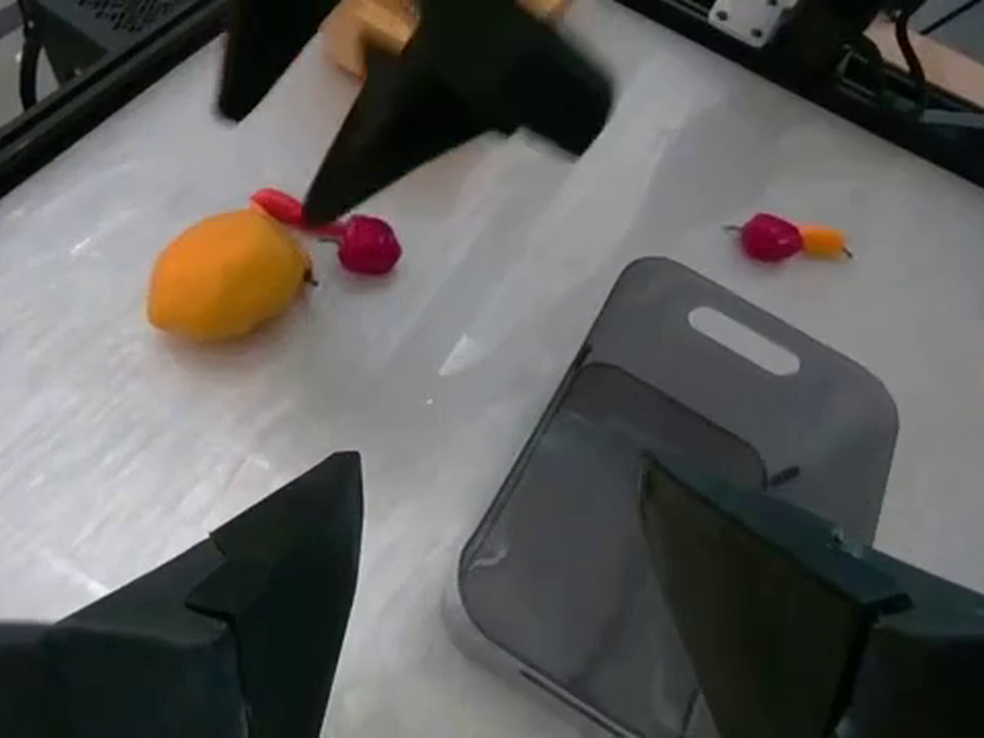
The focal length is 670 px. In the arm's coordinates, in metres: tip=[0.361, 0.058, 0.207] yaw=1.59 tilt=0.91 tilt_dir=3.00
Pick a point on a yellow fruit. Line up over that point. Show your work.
Yellow fruit: pixel (230, 275)
Spot straight below the gripper: (365, 666)
Offset right in the image: about -0.077 m
Offset up in the image: about 0.160 m
Image right, in the arm's axes = (cos(yaw), sin(yaw)) = (cos(1.59), sin(1.59)) = (-0.019, 1.000)
Image up, in the arm's axes = (-sin(yaw), cos(yaw)) = (-1.000, -0.019)
Move = offset right * image right + offset up * image up = -0.077 * (-0.019, 1.000) + 0.160 * (-1.000, -0.019) = (-0.159, -0.080) m
New position = tip + move = (0.361, 0.058) + (-0.159, -0.080) = (0.202, -0.022) m
Distance to move = sqrt((-0.159)^2 + (-0.080)^2) = 0.178 m
Lined up to begin with (within 0.02 m)? 0.178 >= 0.02, so no
